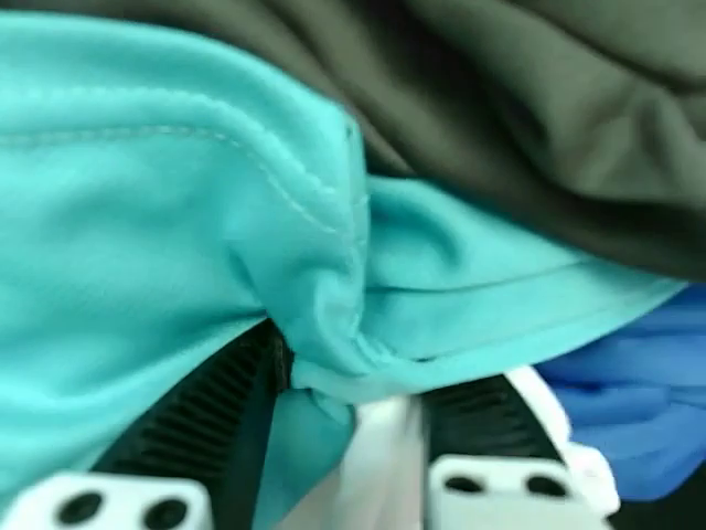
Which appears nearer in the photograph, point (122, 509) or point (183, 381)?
point (122, 509)

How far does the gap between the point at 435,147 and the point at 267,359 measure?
0.06m

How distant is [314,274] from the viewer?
0.332ft

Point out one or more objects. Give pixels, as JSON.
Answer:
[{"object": "teal shirt", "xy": [166, 222]}, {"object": "dark grey shirt", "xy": [528, 112]}]

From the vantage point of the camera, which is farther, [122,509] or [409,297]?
[409,297]

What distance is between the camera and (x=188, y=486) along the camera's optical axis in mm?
74

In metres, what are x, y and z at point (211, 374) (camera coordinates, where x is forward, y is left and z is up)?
(0.105, 0.027, -0.024)

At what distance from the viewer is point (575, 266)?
0.11m

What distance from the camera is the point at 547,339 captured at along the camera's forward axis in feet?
0.35

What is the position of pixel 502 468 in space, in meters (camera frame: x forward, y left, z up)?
(0.079, -0.025, -0.033)

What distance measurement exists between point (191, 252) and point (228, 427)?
37 millimetres

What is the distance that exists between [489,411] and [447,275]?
2.7 centimetres

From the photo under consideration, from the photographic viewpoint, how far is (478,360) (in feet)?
0.34

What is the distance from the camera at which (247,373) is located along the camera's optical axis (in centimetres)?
10.7

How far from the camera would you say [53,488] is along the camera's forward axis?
0.236 ft

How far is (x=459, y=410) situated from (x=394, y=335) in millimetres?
19

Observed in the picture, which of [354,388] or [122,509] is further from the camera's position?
[354,388]

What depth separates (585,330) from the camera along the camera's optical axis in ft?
0.35
